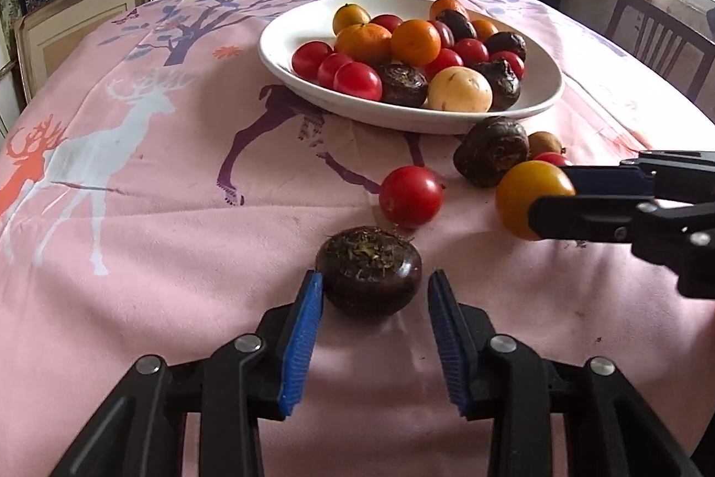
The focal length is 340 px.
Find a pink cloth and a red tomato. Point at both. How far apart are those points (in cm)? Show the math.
Pink cloth: at (158, 223), depth ≈ 15.5 cm
Red tomato: at (411, 191), depth ≈ 15.1 cm
Gap across the image ≈ 13.4 cm
Depth gap = 15.5 - 15.1 = 0.4 cm
Straight-line distance = √(gap across the image² + depth gap²) = √(13.4² + 0.4²) = 13.4 cm
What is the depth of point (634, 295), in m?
0.132
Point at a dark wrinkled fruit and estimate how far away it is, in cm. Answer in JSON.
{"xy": [494, 146], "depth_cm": 16.5}
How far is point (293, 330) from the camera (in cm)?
8.5
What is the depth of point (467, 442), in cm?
9.1
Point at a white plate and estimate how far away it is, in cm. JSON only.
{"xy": [307, 22], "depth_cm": 29.7}
